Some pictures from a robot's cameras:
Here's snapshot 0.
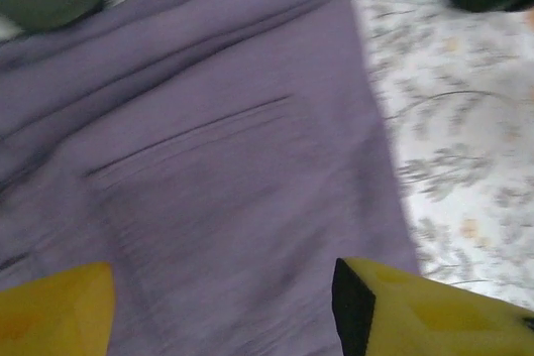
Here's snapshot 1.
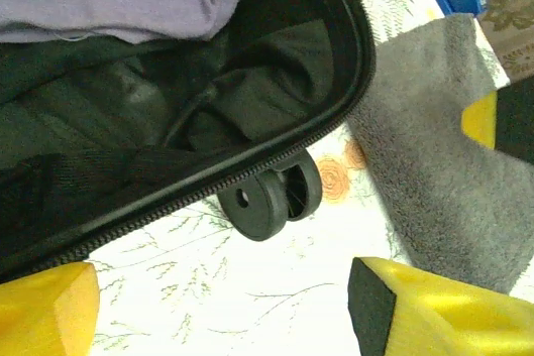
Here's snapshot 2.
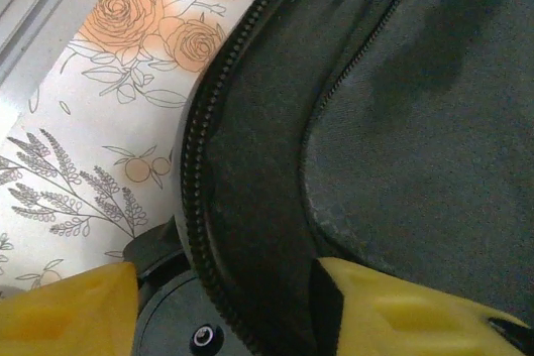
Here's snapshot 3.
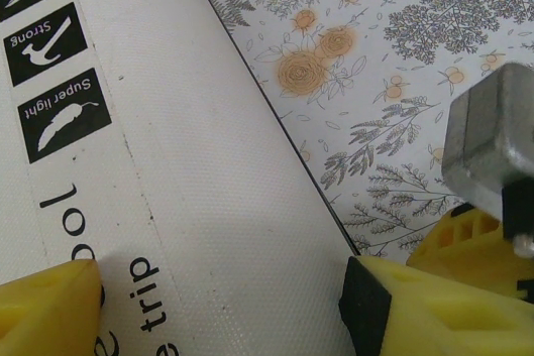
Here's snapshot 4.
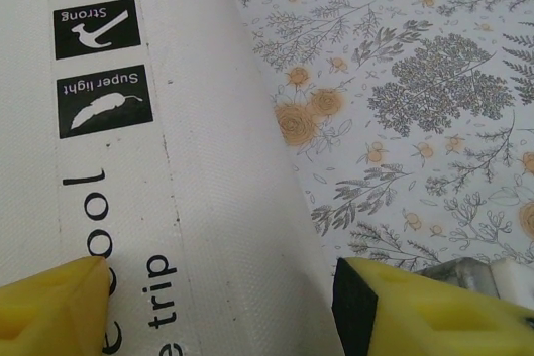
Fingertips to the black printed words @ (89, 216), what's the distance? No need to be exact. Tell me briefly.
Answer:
Estimated at 4 centimeters.
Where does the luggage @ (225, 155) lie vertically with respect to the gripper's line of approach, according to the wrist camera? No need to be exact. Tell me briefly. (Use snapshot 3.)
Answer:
1 centimeter up in the tool frame.
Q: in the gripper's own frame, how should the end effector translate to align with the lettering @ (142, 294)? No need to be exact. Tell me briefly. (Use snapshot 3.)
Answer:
Just 2 centimeters left and 2 centimeters down.
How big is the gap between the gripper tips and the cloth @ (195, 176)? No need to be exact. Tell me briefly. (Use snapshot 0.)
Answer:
Approximately 10 centimeters.
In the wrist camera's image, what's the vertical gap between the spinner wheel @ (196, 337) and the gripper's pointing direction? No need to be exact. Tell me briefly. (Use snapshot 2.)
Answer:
That's 5 centimeters down, gripper frame.
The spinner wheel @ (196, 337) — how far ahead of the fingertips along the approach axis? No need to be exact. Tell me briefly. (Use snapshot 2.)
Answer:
Approx. 2 centimeters.
